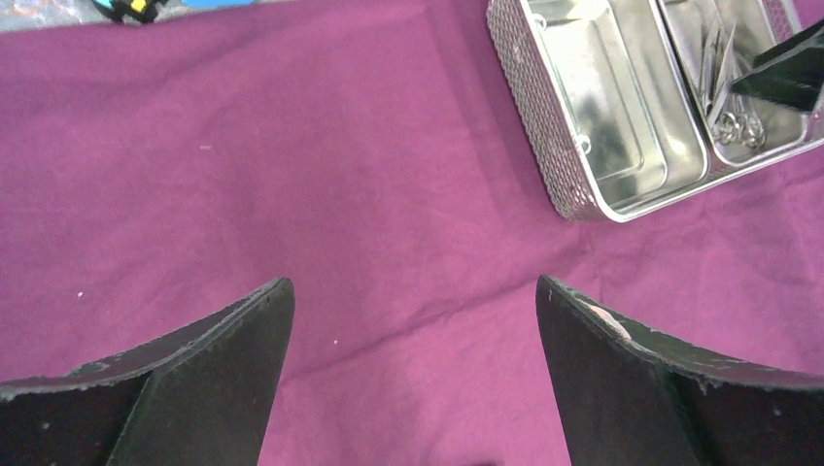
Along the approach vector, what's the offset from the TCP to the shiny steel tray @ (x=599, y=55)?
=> 0.347 meters
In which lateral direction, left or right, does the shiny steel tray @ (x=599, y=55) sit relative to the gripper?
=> Right
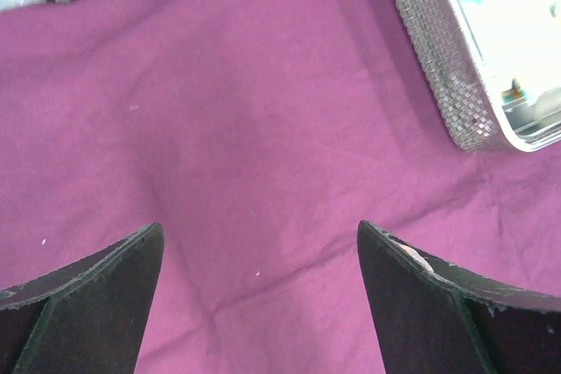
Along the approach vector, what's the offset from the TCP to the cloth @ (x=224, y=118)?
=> 0.162 meters
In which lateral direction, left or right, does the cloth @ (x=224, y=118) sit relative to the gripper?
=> Left
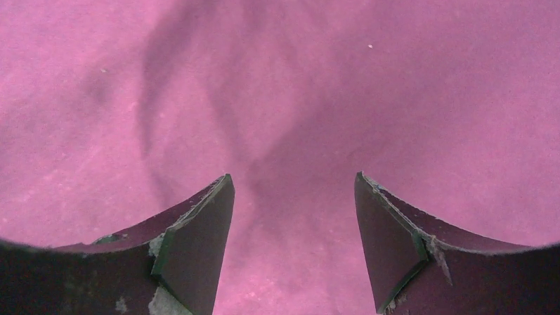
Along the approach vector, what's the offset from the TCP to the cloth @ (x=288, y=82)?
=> 0.051 meters
